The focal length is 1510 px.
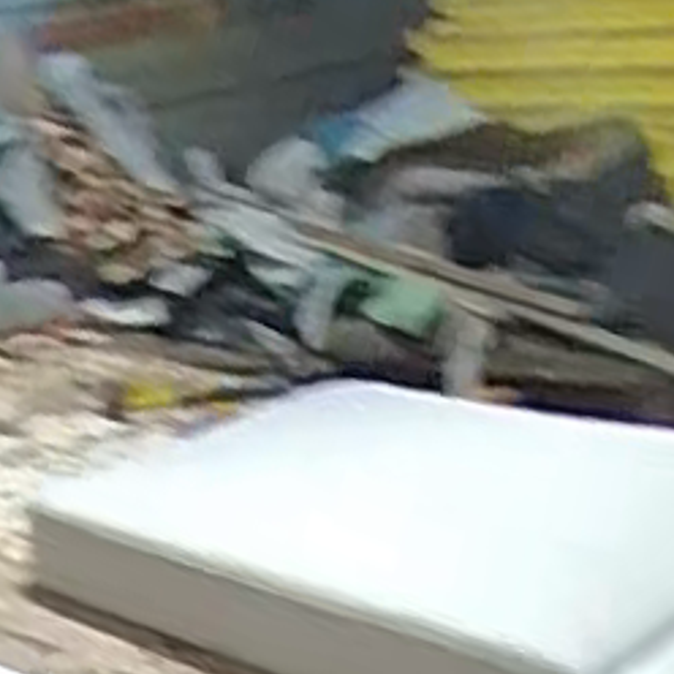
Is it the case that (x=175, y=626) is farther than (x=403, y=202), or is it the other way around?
(x=403, y=202)

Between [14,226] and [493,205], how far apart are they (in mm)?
894

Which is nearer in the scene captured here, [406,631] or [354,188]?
[406,631]

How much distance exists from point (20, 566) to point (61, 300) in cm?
101.4

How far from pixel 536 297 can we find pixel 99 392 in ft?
2.441

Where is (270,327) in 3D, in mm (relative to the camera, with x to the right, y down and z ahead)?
(-115, -16, 2594)

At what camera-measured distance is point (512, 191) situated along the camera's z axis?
2.841 meters

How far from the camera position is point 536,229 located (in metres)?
2.805

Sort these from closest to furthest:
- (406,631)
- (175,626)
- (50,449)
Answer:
(406,631), (175,626), (50,449)

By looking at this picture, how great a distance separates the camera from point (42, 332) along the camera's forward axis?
8.363ft

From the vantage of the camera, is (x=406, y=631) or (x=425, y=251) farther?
(x=425, y=251)

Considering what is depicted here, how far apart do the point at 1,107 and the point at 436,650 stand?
192.2 centimetres

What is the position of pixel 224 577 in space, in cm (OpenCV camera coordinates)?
(-10.8, 22.9, 143.5)

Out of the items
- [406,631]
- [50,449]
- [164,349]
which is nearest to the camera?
[406,631]

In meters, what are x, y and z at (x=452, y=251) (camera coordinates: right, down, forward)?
(0.205, -0.152, 2.699)

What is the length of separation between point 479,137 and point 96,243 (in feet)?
2.472

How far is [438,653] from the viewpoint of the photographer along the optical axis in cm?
122.3

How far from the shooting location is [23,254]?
2717 millimetres

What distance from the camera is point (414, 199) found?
2.799m

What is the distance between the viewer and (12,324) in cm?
255.9

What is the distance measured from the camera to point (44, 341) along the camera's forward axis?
250.4 cm

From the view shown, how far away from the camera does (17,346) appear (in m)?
2.509

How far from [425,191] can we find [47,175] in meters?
0.702
